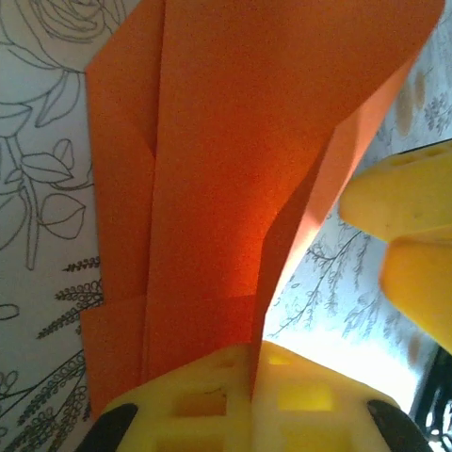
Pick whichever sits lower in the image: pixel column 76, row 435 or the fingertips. Pixel column 76, row 435.
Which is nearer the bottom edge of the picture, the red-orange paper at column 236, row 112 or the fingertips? The fingertips.
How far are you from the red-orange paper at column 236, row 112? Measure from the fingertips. 3 in.
